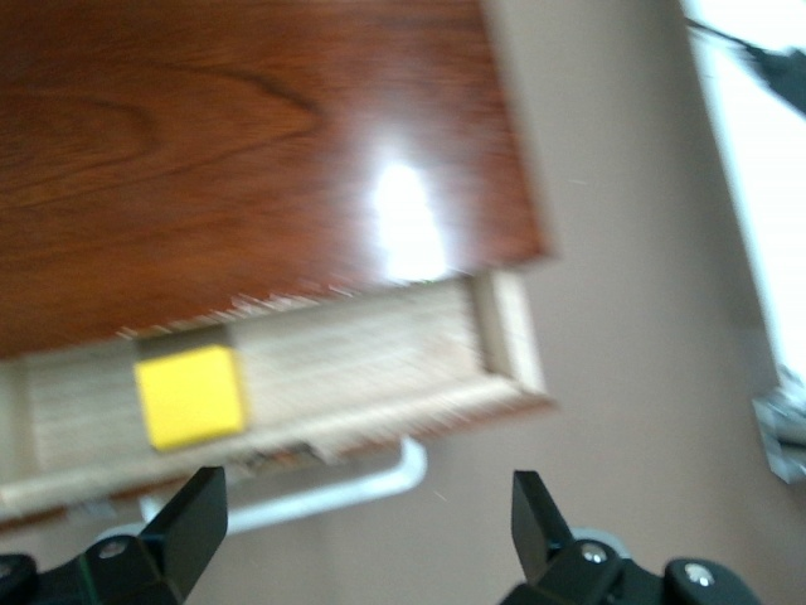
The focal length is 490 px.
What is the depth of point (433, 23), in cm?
28.0
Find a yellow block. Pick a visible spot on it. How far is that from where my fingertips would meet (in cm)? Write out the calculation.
Where the fingertips would meet: at (374, 482), depth ≈ 16.4 cm
Yellow block: at (189, 397), depth ≈ 27.4 cm
Ahead = object depth - fingertip depth = 27.4 - 16.4 = 11.0 cm
Right of the fingertips ≈ -11.2 cm
Down from the fingertips ≈ -0.7 cm
Straight-line distance = √(ahead² + right² + down²) = √(11.0² + (-11.2)² + (-0.7)²) = 15.7 cm
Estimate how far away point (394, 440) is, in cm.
27.3
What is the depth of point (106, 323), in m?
0.237
